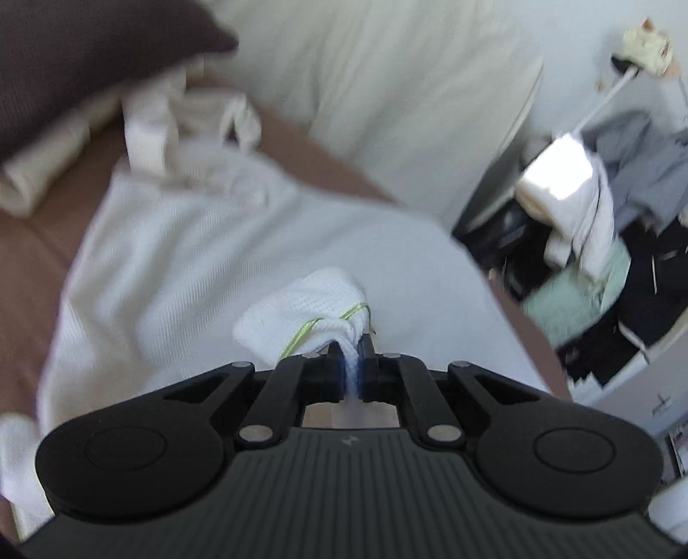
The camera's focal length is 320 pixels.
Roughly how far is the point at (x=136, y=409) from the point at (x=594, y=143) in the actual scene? 1443 millimeters.
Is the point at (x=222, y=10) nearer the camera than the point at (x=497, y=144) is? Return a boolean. True
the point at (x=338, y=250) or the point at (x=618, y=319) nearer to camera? The point at (x=338, y=250).
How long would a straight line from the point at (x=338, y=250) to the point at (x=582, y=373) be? 1931 millimeters.
